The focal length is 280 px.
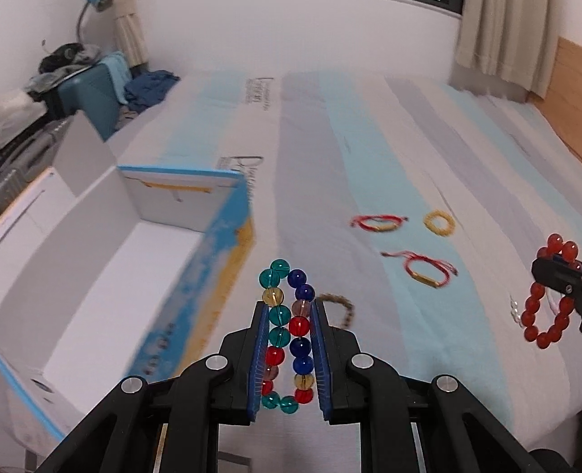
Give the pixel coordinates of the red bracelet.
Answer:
[550, 296]

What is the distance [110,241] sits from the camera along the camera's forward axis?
0.383 meters

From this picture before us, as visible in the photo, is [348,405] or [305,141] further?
[305,141]

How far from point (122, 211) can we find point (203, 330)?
0.264 m

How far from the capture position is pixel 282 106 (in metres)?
0.846

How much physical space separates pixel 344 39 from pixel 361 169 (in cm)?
80.6

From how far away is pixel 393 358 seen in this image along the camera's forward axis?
0.288 meters

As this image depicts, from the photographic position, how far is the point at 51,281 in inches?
10.69

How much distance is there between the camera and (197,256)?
249mm

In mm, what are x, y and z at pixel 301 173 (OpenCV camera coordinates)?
(21, -131, 562)

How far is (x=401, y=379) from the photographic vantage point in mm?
68

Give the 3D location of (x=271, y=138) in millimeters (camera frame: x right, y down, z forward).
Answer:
(-49, -253, 685)

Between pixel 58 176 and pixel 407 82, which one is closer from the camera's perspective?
pixel 58 176

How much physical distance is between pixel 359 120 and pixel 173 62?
88.2 centimetres

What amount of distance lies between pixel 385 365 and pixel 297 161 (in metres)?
0.560

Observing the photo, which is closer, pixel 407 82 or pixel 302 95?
pixel 302 95

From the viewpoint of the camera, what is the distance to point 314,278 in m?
0.369

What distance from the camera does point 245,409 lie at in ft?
0.204
